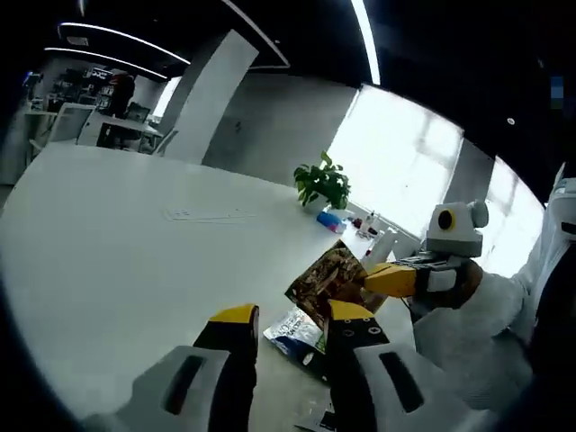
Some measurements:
The spot at pixel 328,286 nearer to the lens than the spot at pixel 185,287? Return a boolean. True
how far away is the spot at pixel 291,94 from the camera in this shot
Measure in cm. Roughly is fine. Answer in a sentence. The spot at pixel 291,94 sits about 277 cm away.
Does the camera see the spot at pixel 239,56 from a shorter distance than the spot at pixel 275,334? Return a boolean. False
Which is closer to where the photo was taken from, the spot at pixel 296,378 or the spot at pixel 161,143? Answer in a sentence. The spot at pixel 296,378 sits closer.
In the actual world, the spot at pixel 239,56 is how far from the spot at pixel 161,143 (cm)? Roughly is fine. Tell me briefly. Roughly 208 cm in a straight line.
